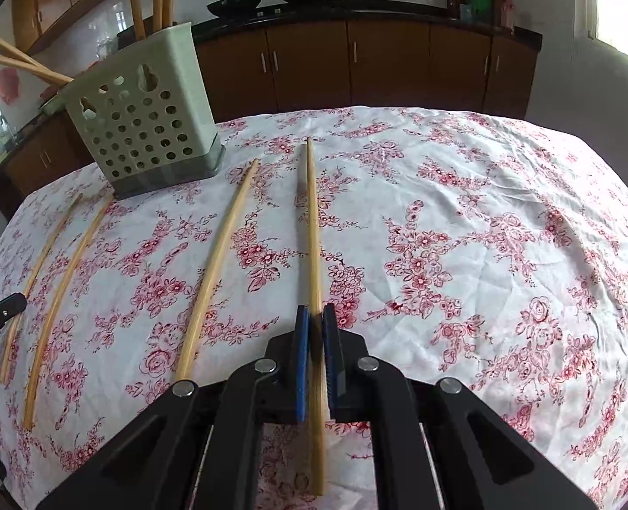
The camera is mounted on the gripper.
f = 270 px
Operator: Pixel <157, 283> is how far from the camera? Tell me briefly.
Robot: Estimated at 153mm.
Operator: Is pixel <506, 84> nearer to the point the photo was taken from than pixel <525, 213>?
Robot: no
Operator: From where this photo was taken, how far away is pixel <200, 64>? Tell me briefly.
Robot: About 974mm.
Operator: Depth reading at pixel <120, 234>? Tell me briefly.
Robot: Somewhere near 190mm.
